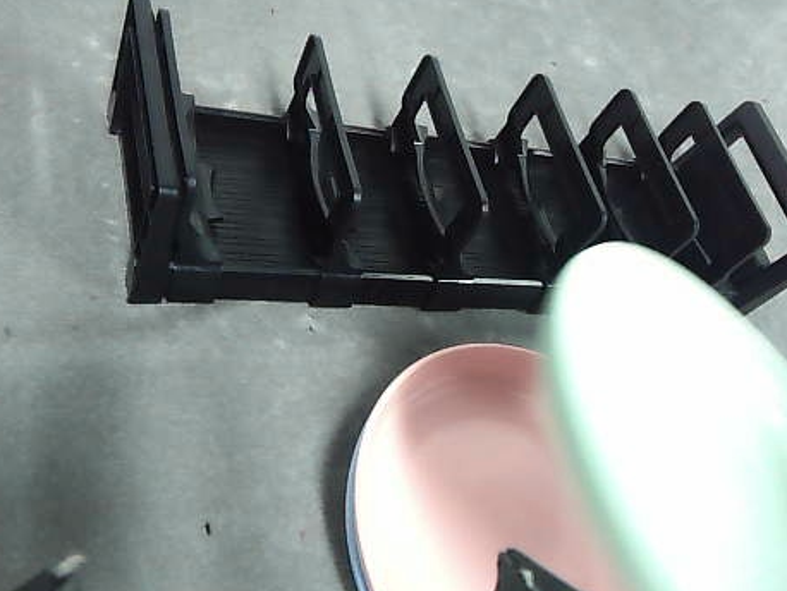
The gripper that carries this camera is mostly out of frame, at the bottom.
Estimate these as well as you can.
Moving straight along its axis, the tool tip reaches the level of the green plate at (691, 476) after 0.16 meters.
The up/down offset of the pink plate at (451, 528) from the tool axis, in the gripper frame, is 0.12 meters down.
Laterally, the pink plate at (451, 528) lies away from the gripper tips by 0.07 meters right.
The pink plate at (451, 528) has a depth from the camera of 0.37 meters.
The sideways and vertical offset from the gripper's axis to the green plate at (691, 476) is 0.15 meters right and 0.06 meters down.
